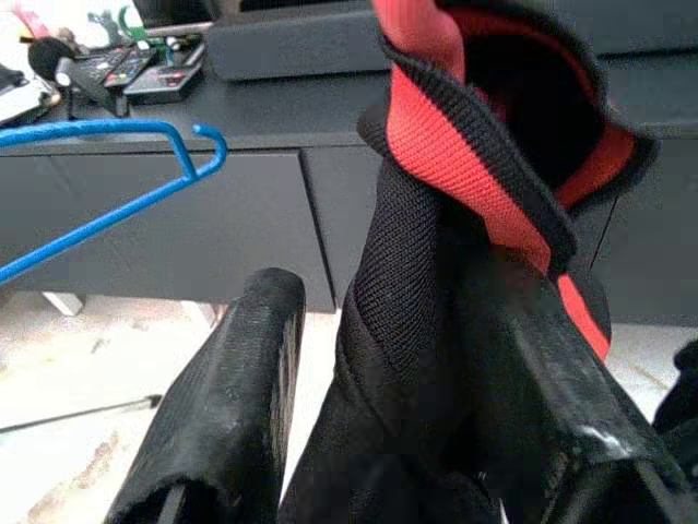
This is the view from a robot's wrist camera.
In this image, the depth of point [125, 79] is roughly 66.0 cm.
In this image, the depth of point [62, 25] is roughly 84.4 cm.
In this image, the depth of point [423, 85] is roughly 6.6 cm.
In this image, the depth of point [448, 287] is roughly 8.9 cm.
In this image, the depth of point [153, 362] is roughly 97.1 cm.
